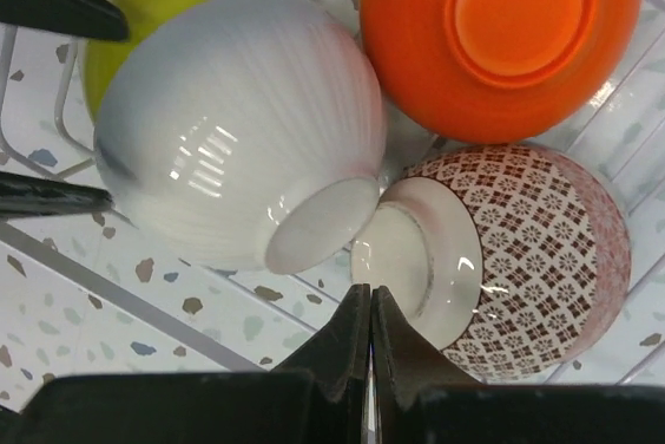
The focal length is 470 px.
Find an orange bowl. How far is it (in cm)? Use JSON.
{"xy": [489, 43], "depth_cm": 15.3}
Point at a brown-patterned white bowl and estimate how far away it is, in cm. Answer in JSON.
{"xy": [498, 246], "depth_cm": 17.5}
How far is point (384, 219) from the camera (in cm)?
19.1
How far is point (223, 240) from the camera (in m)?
0.160
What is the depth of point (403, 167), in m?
0.263
